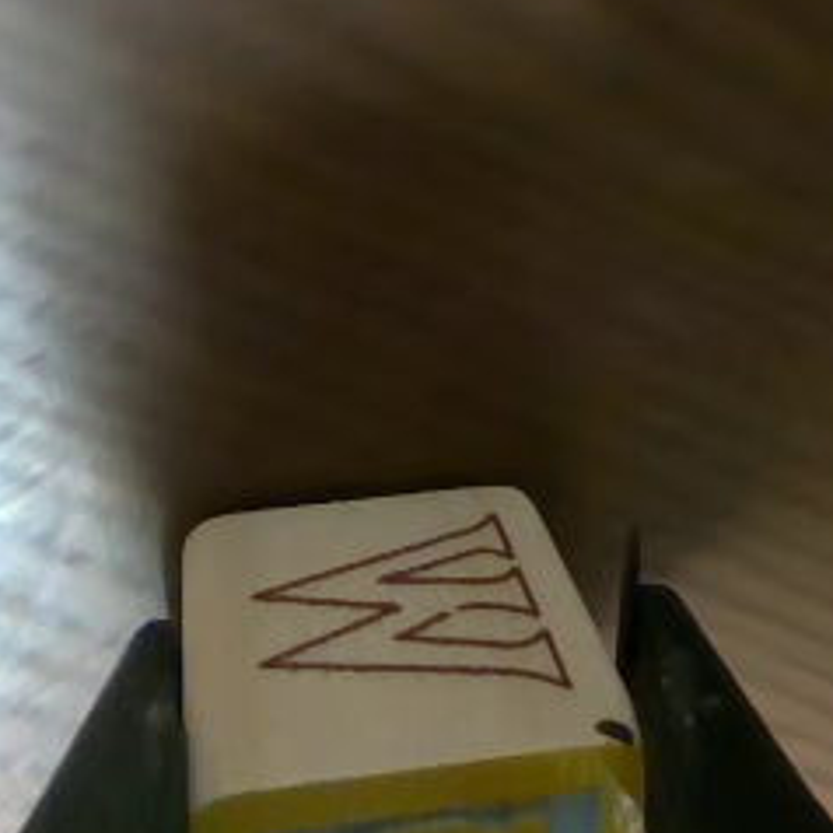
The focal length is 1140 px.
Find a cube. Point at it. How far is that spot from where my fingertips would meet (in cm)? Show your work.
Where the fingertips would meet: at (367, 716), depth ~ 9.5 cm
Cube: at (418, 775), depth ~ 7.1 cm
Forward = object depth - fingertip depth = 7.1 - 9.5 = -2.4 cm
Right of the fingertips ~ 0.3 cm
Down from the fingertips ~ -0.5 cm
Total distance = sqrt(forward**2 + right**2 + down**2) = sqrt((-2.4)**2 + 0.3**2 + (-0.5)**2) = 2.5 cm
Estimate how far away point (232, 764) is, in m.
0.071
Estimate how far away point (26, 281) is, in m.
0.089
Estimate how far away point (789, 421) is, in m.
0.104
